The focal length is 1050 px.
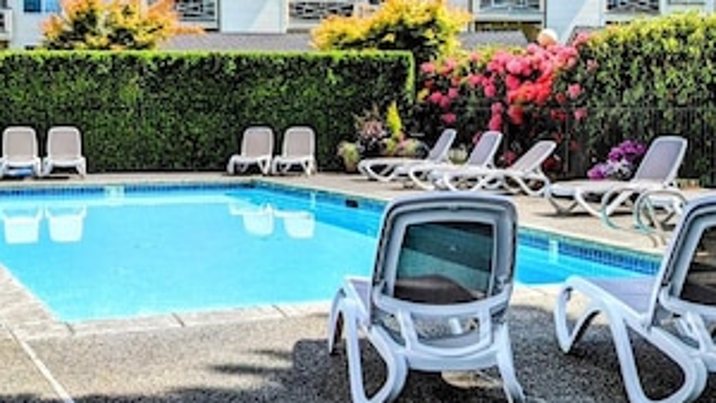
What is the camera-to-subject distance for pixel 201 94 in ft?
68.9

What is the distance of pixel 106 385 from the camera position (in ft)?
16.2

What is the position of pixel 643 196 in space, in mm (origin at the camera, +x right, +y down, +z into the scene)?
(2885, -49, 10679)

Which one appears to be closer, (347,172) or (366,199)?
(366,199)

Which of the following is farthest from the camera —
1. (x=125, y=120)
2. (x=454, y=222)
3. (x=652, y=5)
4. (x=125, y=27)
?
(x=652, y=5)

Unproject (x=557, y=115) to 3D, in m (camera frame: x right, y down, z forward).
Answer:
(3.30, -1.43, 17.49)

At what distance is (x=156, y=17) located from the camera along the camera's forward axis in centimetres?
2648

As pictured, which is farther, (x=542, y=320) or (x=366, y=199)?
(x=366, y=199)

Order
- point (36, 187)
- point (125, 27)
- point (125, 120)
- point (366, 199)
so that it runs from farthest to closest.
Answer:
1. point (125, 27)
2. point (125, 120)
3. point (36, 187)
4. point (366, 199)

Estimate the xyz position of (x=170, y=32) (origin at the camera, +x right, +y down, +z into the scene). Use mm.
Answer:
(-4851, -4387, 27280)

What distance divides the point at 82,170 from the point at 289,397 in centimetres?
1529

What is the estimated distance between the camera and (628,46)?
1563cm

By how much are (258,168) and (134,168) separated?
2507 millimetres

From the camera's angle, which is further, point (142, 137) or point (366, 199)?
point (142, 137)

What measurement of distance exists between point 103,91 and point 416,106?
20.6ft

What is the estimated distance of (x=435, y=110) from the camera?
21361 millimetres

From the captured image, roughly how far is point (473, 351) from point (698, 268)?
1.01 m

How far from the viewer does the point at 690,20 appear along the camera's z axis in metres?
14.5

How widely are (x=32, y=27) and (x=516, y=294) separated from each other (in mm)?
34945

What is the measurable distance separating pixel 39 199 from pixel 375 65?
7446 mm

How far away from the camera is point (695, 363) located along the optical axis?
4320 millimetres

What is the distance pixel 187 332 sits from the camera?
6.05 meters

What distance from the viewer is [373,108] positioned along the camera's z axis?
21452 millimetres
